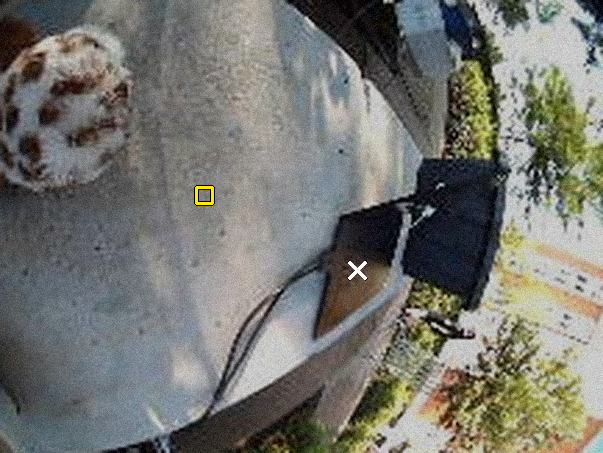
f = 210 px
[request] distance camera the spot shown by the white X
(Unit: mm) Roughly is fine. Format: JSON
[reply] {"result_mm": 411}
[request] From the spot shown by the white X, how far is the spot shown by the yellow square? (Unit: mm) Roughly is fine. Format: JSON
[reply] {"result_mm": 333}
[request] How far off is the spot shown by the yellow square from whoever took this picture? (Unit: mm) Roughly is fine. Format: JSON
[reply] {"result_mm": 170}
